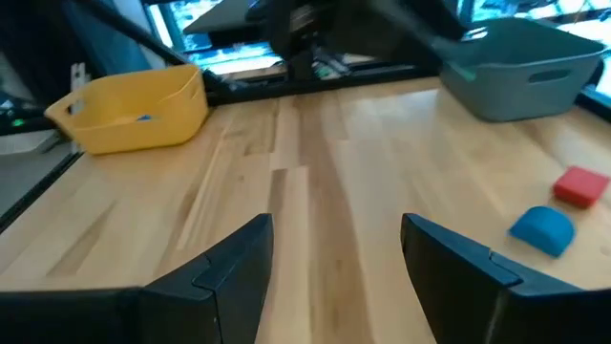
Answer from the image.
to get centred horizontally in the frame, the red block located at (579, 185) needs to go left.
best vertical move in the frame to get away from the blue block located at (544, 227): up
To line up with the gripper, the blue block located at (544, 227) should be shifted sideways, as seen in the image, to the left.
